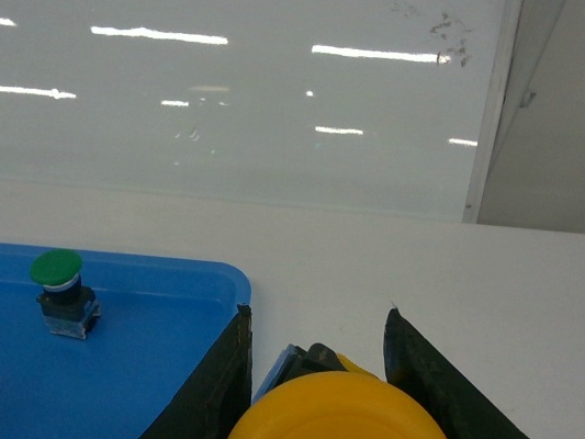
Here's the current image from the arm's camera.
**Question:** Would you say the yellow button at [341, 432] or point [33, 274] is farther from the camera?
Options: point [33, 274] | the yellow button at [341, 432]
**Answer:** point [33, 274]

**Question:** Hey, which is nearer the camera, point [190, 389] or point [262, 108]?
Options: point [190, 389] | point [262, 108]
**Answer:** point [190, 389]

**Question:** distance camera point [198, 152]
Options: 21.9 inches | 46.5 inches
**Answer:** 21.9 inches

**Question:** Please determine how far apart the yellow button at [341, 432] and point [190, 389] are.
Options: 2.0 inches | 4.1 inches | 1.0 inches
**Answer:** 1.0 inches

